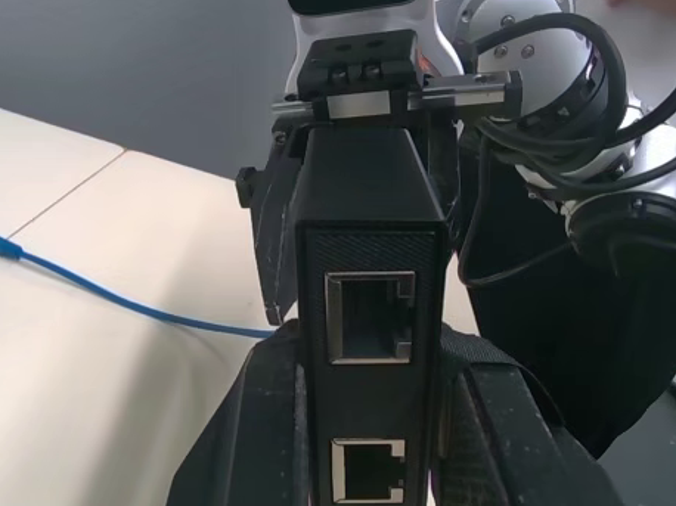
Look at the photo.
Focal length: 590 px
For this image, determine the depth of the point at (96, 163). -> Roughly 58.3 centimeters.
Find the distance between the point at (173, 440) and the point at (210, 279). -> About 16.8 centimeters apart.
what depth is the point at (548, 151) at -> Looks like 28.8 centimeters.
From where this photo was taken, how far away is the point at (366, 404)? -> The point at (366, 404) sits about 8.2 centimeters away.
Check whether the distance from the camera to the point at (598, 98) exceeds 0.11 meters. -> yes
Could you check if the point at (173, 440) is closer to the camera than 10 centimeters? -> no
